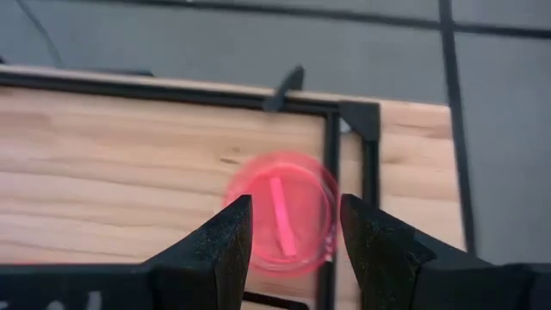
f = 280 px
From the pink plate located at 284,216, how far is point 444,212?
[1] 217 millimeters
[2] 117 millimeters
[3] 63 millimeters
[4] 402 millimeters
1
From point 244,54, how far is point 153,209?
[1] 1197 millimeters
[2] 1892 millimeters
[3] 4732 millimeters
[4] 2992 millimeters
1
From point 310,46, how far is point 357,132?
[1] 693 millimeters
[2] 1171 millimeters
[3] 3342 millimeters
[4] 1978 millimeters
2
